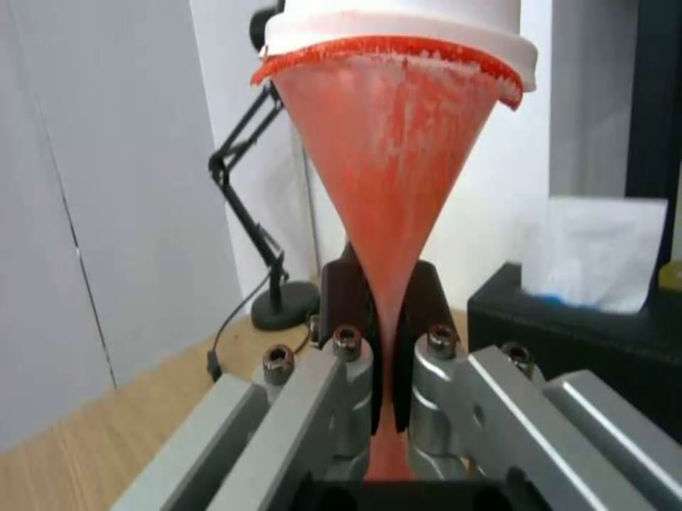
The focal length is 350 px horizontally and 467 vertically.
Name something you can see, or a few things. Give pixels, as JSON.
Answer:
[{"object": "cup wall", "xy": [387, 213]}]

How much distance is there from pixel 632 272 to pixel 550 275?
71mm

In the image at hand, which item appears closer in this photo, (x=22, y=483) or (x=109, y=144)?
(x=22, y=483)

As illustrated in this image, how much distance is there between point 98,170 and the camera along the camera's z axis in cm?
85.3

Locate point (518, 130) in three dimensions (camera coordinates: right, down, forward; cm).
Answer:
(23.8, -13.3, 45.9)

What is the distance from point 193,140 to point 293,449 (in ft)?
3.502

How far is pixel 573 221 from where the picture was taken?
14.65 inches

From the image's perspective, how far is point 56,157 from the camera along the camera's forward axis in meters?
0.796

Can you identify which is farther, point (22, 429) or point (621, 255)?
point (22, 429)

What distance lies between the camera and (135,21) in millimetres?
864

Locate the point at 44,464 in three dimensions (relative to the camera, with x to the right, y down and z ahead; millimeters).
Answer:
(-390, 199, 442)

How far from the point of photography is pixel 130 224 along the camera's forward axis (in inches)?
36.01

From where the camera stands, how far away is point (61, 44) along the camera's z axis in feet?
2.547

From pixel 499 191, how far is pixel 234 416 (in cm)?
50.4

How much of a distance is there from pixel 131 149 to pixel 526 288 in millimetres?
952

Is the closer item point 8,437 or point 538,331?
point 538,331

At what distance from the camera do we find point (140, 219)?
3.046 feet

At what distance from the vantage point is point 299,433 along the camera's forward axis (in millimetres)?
65
